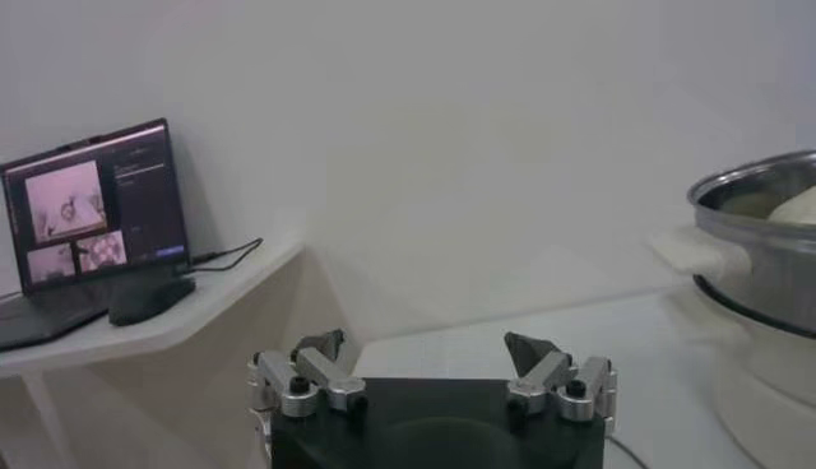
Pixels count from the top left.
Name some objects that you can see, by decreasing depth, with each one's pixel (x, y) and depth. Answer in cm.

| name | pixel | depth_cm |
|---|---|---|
| black laptop | [87, 212] | 74.0 |
| white electric steamer pot | [756, 274] | 28.8 |

